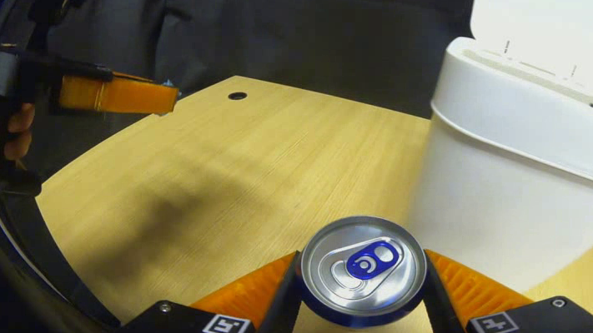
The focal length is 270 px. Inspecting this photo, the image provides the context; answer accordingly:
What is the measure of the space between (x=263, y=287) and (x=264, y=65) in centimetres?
56.6

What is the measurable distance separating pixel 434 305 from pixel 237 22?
643 millimetres

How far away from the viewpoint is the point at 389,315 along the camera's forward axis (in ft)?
0.34

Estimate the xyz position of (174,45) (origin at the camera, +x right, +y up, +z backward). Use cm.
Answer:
(-33.1, 32.9, -56.5)

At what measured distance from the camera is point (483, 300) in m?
0.08

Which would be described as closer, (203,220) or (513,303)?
(513,303)

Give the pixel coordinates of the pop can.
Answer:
[362, 268]

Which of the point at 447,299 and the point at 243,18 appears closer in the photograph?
the point at 447,299

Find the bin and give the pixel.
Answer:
(530,169)

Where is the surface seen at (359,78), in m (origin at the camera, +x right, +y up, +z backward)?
(0.124, 0.206, -0.512)

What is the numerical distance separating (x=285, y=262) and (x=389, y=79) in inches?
18.48

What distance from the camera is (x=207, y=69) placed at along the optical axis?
2.024ft

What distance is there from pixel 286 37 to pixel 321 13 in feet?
0.32

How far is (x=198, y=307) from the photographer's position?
0.09 metres

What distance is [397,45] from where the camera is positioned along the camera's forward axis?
0.43m

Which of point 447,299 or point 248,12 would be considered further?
point 248,12

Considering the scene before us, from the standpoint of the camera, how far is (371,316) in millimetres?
103

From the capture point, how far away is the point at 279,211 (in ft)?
0.92

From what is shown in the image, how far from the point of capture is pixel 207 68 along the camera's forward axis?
24.24 inches
